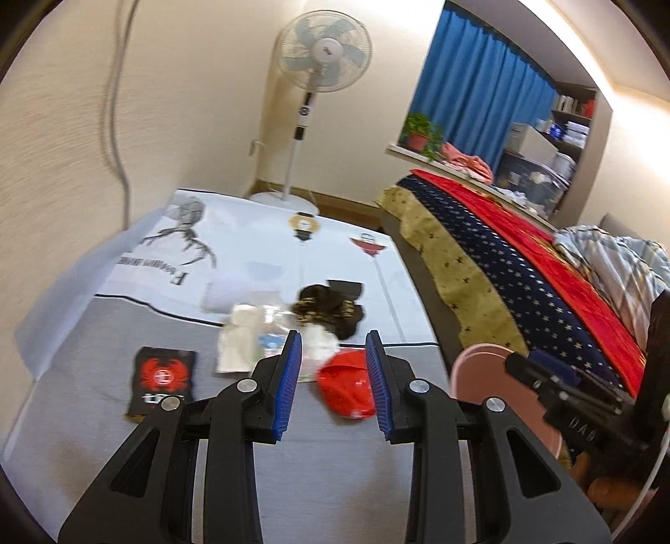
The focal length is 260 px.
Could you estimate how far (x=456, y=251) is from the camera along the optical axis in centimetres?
64.6

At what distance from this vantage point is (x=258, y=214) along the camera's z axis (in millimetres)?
479

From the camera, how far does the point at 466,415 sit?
0.066 meters

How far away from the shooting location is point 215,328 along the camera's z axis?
25.9 centimetres

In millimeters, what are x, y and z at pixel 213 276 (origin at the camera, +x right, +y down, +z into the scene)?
(-166, 4, 326)

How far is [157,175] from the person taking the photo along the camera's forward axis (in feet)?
1.160

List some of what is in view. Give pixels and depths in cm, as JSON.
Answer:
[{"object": "red wrapper", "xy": [345, 389], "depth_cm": 22.3}, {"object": "grey-and-white cloth-covered table", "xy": [314, 468], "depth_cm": 16.9}]

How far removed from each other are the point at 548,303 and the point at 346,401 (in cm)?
40.7

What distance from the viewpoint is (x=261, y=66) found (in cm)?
72.5

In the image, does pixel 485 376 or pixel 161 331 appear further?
pixel 485 376

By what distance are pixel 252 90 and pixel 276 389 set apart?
1.044 meters

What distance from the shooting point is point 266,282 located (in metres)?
0.350

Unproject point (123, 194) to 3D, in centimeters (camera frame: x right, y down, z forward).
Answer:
(-30.4, -11.3, 26.6)

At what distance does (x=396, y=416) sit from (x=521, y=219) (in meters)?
1.371

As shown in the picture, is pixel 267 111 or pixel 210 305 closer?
pixel 210 305

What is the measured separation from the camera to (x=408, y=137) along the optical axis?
1608 mm

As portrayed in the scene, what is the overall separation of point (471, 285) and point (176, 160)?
0.708 meters

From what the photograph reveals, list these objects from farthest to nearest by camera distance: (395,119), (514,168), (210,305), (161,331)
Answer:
(514,168) > (395,119) > (210,305) > (161,331)
